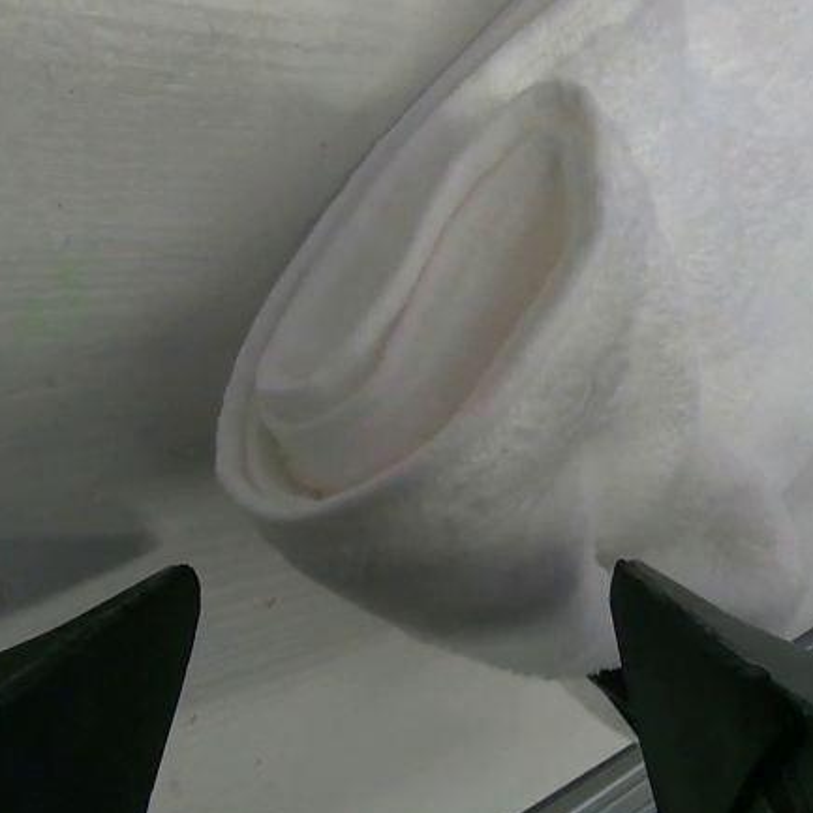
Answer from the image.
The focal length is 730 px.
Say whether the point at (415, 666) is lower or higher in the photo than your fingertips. lower
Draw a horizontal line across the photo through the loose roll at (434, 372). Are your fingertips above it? no
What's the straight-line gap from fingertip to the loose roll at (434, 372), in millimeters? 42 millimeters
